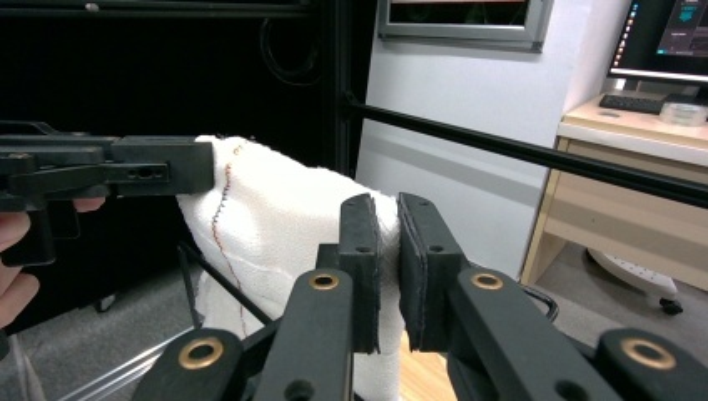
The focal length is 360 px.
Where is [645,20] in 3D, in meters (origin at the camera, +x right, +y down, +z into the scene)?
(0.983, -0.604, 1.213)

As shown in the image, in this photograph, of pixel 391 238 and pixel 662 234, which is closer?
pixel 391 238

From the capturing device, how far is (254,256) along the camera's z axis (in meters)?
0.16

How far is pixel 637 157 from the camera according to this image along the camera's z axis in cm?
100.8

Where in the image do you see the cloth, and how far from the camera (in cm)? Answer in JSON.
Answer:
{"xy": [284, 221], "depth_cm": 14.5}

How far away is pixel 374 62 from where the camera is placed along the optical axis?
150.8 cm

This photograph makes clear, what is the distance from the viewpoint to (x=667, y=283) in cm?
137.8

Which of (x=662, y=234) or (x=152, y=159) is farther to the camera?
(x=662, y=234)

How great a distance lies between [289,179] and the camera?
153 millimetres

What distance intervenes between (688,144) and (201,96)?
139.2 centimetres

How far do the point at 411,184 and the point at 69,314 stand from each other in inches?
56.60

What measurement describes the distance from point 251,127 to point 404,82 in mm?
624

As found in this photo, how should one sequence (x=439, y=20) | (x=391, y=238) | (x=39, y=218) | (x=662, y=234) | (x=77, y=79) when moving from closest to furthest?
(x=391, y=238) → (x=39, y=218) → (x=77, y=79) → (x=662, y=234) → (x=439, y=20)

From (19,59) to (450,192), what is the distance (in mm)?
1368

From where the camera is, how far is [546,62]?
108.3 cm

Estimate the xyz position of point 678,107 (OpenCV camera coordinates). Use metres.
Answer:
(0.915, -0.260, 1.013)

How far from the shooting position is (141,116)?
1.07 m

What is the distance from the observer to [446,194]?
149.9 centimetres
